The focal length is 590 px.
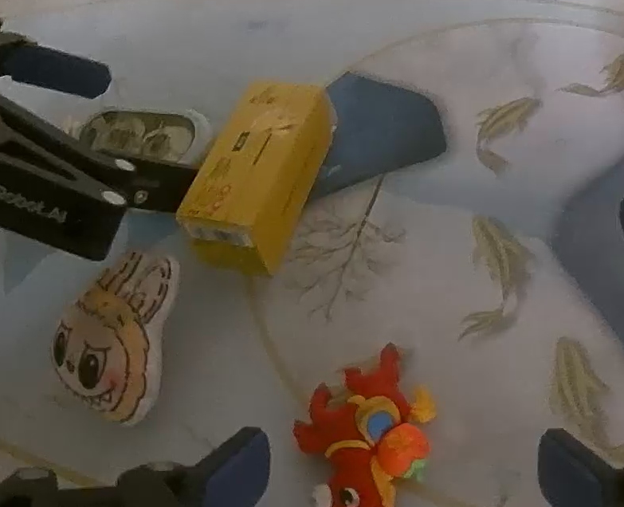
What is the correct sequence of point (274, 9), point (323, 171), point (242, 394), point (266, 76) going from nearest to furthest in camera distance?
1. point (242, 394)
2. point (323, 171)
3. point (266, 76)
4. point (274, 9)

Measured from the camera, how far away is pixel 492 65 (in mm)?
268

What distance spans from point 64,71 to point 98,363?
0.15 meters

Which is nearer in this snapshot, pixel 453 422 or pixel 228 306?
pixel 453 422

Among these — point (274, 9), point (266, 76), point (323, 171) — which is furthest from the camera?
point (274, 9)

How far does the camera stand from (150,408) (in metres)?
0.19

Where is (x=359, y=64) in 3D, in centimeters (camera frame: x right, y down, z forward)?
(2.1, -9.4, 28.4)

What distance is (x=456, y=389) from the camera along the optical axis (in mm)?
181

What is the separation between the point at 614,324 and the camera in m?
0.18

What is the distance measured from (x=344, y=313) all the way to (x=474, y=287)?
0.05m

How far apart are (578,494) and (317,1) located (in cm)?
30.5

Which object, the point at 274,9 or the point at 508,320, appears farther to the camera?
the point at 274,9

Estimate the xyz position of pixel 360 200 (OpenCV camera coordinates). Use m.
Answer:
(0.019, -0.021, 0.233)

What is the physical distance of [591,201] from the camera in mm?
212

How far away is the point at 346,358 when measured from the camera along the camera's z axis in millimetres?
195

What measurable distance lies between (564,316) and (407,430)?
70 mm

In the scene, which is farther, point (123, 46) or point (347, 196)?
point (123, 46)

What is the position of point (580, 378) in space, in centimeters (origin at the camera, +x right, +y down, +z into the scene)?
(8.5, 4.0, 17.3)

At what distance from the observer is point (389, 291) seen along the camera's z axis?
0.21 m

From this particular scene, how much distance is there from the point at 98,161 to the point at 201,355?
0.08 meters

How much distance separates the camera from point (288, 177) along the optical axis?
215mm

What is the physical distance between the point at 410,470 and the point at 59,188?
0.418ft

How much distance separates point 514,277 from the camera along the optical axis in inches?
7.85
